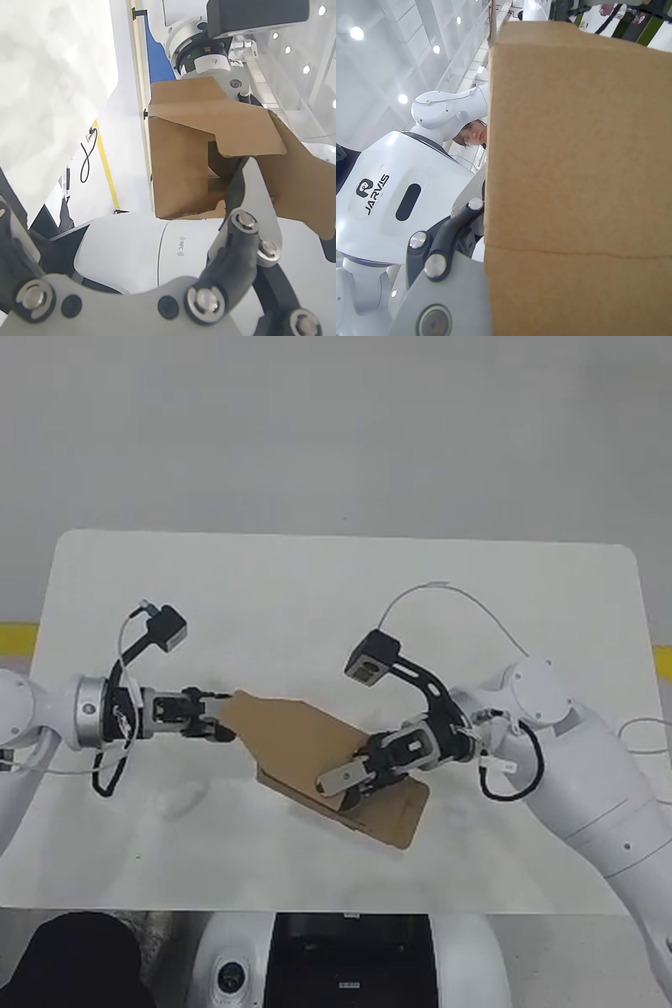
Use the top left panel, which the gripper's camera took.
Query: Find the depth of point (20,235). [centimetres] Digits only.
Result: 7.0
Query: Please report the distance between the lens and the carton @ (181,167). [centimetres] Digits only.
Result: 17.0
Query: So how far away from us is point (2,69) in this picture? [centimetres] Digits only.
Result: 24.5
